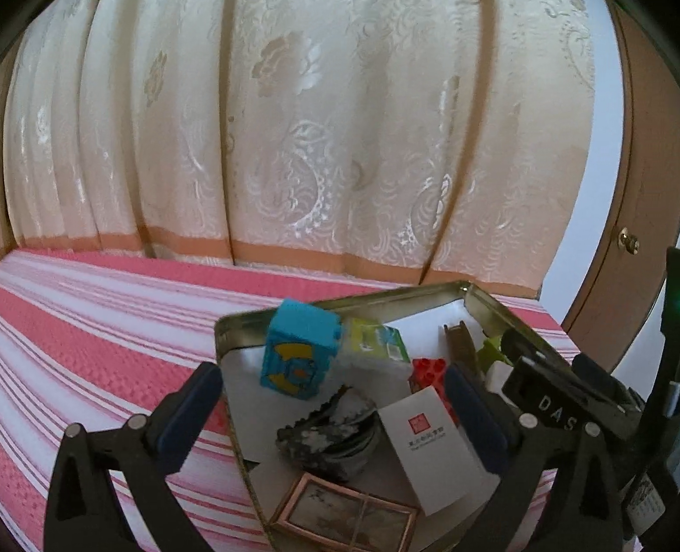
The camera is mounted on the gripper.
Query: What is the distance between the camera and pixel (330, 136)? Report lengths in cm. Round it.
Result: 27 cm.
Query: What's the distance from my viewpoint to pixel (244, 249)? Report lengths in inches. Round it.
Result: 14 in.
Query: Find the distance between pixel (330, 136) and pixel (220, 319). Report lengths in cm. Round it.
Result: 22 cm.
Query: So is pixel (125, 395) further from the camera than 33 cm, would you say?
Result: No.
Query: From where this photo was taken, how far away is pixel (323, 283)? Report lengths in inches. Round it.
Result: 13 in.
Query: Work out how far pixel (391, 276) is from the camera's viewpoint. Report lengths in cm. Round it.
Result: 37 cm.
